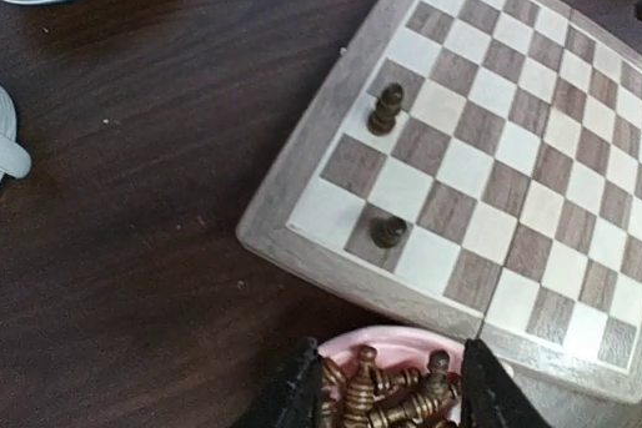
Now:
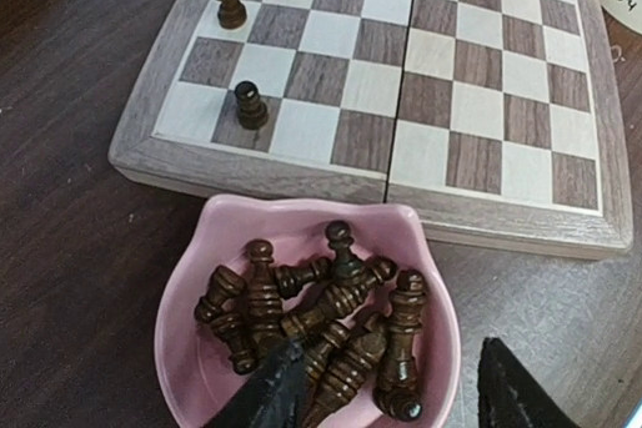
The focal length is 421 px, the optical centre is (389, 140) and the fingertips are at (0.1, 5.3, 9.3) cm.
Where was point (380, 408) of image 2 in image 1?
out of view
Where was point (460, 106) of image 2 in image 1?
[553, 264]
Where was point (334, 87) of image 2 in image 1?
[459, 225]
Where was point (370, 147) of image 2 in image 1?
[477, 288]
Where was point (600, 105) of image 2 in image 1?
out of view
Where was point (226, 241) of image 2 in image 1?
[343, 346]
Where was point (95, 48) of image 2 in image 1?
[222, 91]
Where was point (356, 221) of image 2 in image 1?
[456, 354]
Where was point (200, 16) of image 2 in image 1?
[348, 110]
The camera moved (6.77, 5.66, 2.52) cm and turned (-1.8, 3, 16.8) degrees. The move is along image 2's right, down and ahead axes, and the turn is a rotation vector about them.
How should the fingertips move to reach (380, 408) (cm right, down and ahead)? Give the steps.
In image 1: out of view, so can't triangulate
Depth ~ 16.0 cm
Right of the camera ~ -0.4 cm
Down from the camera ~ 11.9 cm
From the fingertips = (right, down, depth) - fingertips = (-0.4, 11.9, 16.0) - (0.1, 5.3, 9.3) = (-0.5, 6.6, 6.7) cm
Between the fingers? no
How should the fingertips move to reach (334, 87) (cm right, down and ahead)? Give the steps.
In image 1: (459, 225)
Lens distortion: small
Corrected for the turn = (459, 225) rotated by (1.8, -3, -16.8) degrees = (456, 191)
Parallax in x = 456 - 334 = 122 px
Pixels from centre = 456 - 389 = 67 px
Depth = (focal length * move right - pixels from centre * move ahead) / parallax = (421 * 6.77 - 67 * 2.52) / 122 = (2850.17 - 168.84) / 122 = 2681.33 / 122 = 22.0 cm
Right of the camera = (x - centre x) * depth / focal length = (334 - 389) * 22.0 / 421 = -2.9 cm
Down from the camera = (y - centre y) * depth / focal length = (87 - 140) * 22.0 / 421 = -2.8 cm
From the fingertips = (right, down, depth) - fingertips = (-2.9, -2.8, 22.0) - (0.1, 5.3, 9.3) = (-3.0, -8.1, 12.7) cm
Between the fingers? no
